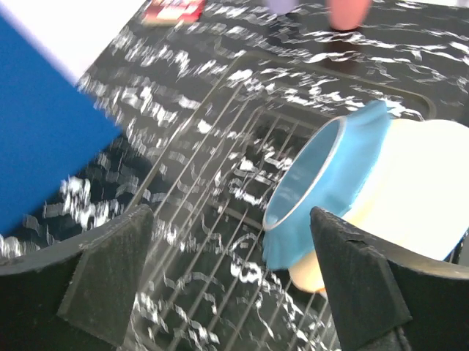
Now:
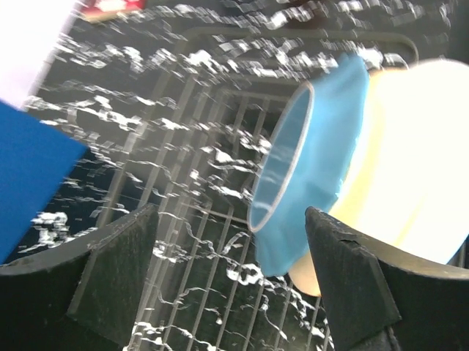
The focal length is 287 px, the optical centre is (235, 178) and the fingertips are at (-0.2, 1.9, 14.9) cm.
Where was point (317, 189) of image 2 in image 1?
[335, 199]
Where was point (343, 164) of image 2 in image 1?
[359, 183]
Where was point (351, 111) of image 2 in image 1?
[372, 144]
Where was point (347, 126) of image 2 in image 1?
[367, 155]
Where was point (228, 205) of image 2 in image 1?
[244, 206]
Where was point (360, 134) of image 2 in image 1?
[376, 164]
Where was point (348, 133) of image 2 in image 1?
[368, 160]
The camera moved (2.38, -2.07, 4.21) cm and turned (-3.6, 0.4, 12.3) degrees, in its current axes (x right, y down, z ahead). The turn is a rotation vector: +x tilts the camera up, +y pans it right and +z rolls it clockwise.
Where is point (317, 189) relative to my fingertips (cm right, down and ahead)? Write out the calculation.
In image 1: (335, 199)
Lens distortion: small
With the camera's turn undone = (335, 199) rotated by (3.6, -0.4, -12.3) degrees = (333, 160)
Disparity in y = 160 - 189 = -29 px
Pixels from centre = 160 - 178 = -18 px
Depth = (focal length × move down - pixels from centre × move ahead) / disparity = (287 × (-2.07) - (-18) × 4.21) / (-29) = (-594.09 - (-75.78)) / (-29) = -518.31 / (-29) = 17.9 cm
Right of the camera = (x - centre x) × depth / focal length = (317 - 235) × 17.9 / 287 = 5.1 cm
Down from the camera = (y - centre y) × depth / focal length = (189 - 178) × 17.9 / 287 = 0.7 cm
Offset = (right, down, depth) - fingertips = (5.1, 0.7, 17.9) - (-0.2, 1.9, 14.9) = (5.3, -1.2, 3.0) cm
Between the fingers? no
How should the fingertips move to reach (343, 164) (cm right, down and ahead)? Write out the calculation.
In image 1: (359, 183)
Lens distortion: small
With the camera's turn undone = (359, 183) rotated by (3.6, -0.4, -12.3) degrees = (353, 139)
Disparity in y = 139 - 164 = -25 px
Pixels from centre = 139 - 178 = -39 px
Depth = (focal length × move down - pixels from centre × move ahead) / disparity = (287 × (-2.07) - (-39) × 4.21) / (-25) = (-594.09 - (-164.19)) / (-25) = -429.9 / (-25) = 17.2 cm
Right of the camera = (x - centre x) × depth / focal length = (343 - 235) × 17.2 / 287 = 6.5 cm
Down from the camera = (y - centre y) × depth / focal length = (164 - 178) × 17.2 / 287 = -0.8 cm
Offset = (right, down, depth) - fingertips = (6.5, -0.8, 17.2) - (-0.2, 1.9, 14.9) = (6.7, -2.7, 2.3) cm
Between the fingers? no
